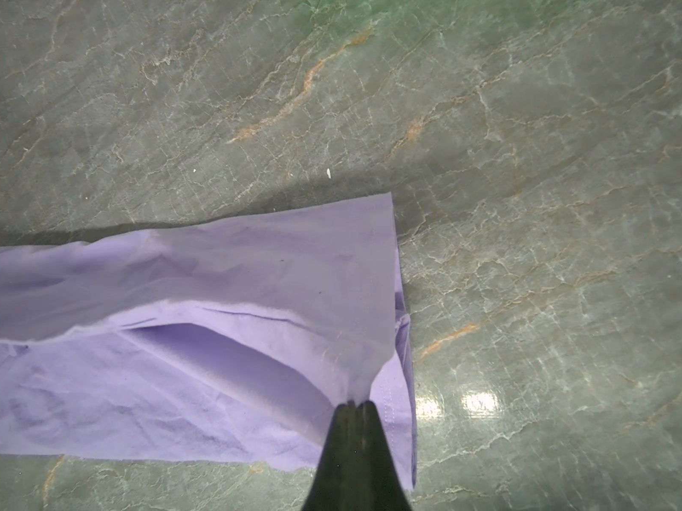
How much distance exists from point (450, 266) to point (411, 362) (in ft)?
0.275

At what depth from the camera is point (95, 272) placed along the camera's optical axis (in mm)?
301

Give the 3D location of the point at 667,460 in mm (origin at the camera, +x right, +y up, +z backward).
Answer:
(244, -143, -201)

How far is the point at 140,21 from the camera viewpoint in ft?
1.069

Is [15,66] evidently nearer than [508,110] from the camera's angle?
No

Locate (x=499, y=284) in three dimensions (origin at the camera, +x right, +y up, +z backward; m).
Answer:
(0.133, -0.022, -0.233)

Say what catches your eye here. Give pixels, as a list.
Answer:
- purple shirt (175,288)

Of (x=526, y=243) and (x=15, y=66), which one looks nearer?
(x=526, y=243)

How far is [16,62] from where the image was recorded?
0.364 meters

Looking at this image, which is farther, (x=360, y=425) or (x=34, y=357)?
(x=34, y=357)

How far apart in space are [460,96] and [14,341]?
1.607 feet

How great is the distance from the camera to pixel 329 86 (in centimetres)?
27.4

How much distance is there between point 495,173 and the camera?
0.237m

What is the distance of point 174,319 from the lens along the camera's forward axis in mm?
267

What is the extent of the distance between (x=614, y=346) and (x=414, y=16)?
0.310 m

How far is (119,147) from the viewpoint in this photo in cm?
32.5

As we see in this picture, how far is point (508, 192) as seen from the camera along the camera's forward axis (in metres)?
0.234

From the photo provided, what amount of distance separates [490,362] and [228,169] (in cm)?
29.6
